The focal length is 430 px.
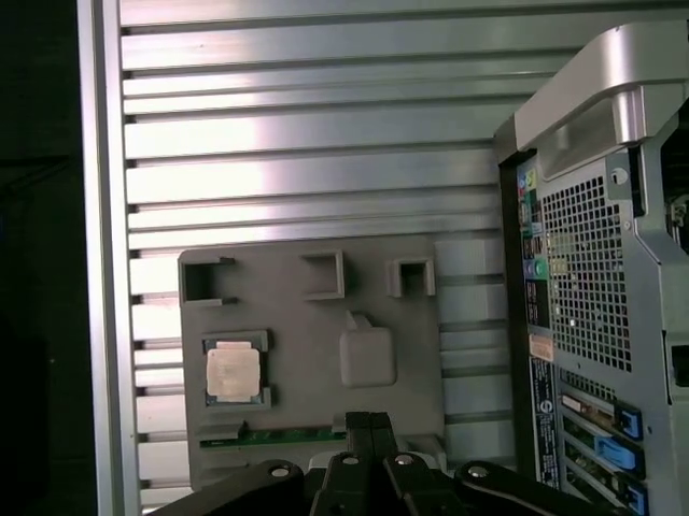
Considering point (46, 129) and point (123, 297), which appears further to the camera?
point (46, 129)

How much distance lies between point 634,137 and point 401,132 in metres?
0.196

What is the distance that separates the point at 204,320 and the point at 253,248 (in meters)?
0.074

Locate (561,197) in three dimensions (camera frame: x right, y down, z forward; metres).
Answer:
(0.150, -0.045, 0.290)

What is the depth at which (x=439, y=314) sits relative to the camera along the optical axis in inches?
14.59

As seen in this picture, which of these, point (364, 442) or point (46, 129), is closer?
point (364, 442)

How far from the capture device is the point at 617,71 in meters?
0.209

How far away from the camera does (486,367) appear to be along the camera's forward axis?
370 mm

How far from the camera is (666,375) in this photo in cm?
20.3

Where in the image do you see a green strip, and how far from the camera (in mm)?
(280, 436), 344 mm

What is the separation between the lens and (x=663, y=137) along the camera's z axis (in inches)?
8.63

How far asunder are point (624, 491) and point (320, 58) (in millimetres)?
385

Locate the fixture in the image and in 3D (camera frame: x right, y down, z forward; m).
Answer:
(312,312), at (-0.025, 0.042, 0.364)

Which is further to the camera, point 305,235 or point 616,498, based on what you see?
point 305,235

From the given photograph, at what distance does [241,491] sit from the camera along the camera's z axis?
97 millimetres

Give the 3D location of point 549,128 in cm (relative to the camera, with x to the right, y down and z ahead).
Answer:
(13.3, -8.6, 27.3)

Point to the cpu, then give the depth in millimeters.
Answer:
(234, 373), 346 millimeters

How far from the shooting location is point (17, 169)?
1.170 meters

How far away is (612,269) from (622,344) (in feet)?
0.137

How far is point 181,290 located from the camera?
32.5 centimetres
